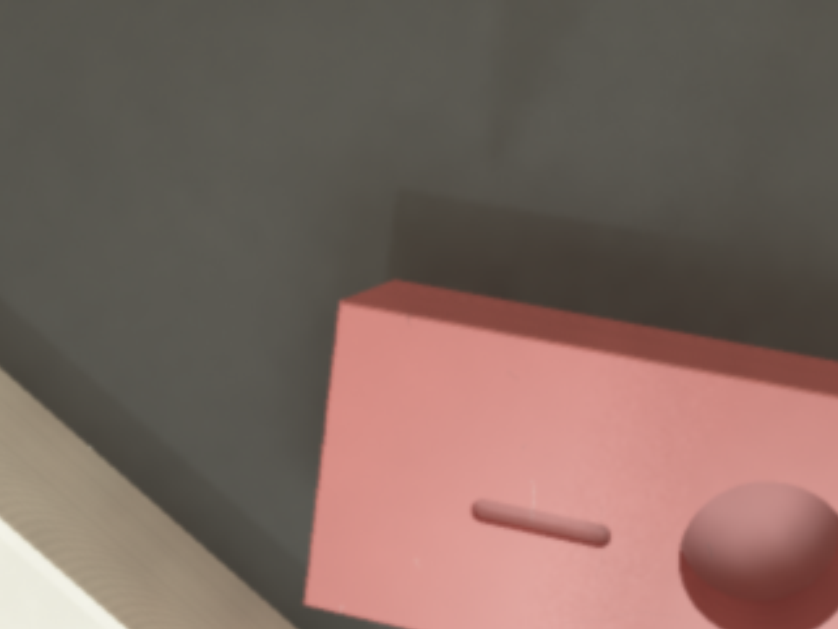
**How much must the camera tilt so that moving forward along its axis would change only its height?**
About 16°.

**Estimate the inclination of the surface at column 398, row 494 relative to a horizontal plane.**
About 0°.

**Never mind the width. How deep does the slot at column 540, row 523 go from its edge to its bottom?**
About 0.3 cm.

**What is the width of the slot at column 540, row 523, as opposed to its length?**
About 0.5 cm.

